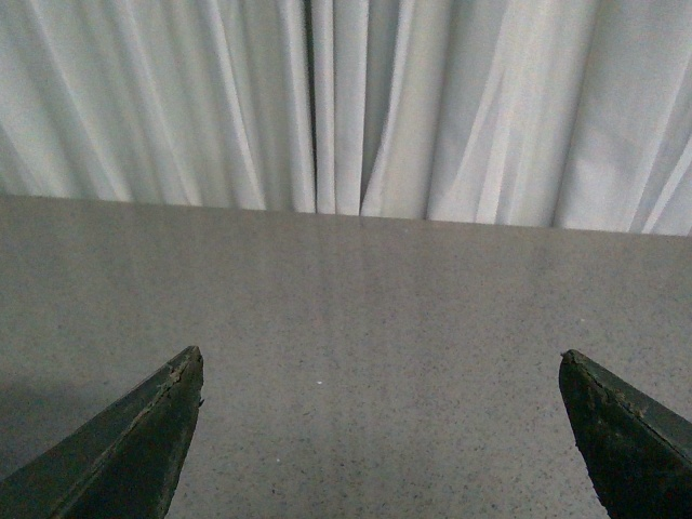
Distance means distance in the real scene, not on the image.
Q: How long would a straight line from the spot at (x=378, y=305) to the spot at (x=302, y=461) be? Reply in plain English.
A: The straight-line distance between the spot at (x=378, y=305) and the spot at (x=302, y=461) is 20.5 cm.
Q: camera to the spot at (x=378, y=305) distance pls
Reply in plain English.
A: From the viewpoint of this photo, the spot at (x=378, y=305) is 48.7 cm away.
Q: Quick one: the spot at (x=550, y=461) or the spot at (x=154, y=117), which is farther out from the camera? Reply in plain English.
A: Checking the spot at (x=154, y=117) against the spot at (x=550, y=461), the farther from the camera turns out to be the spot at (x=154, y=117).
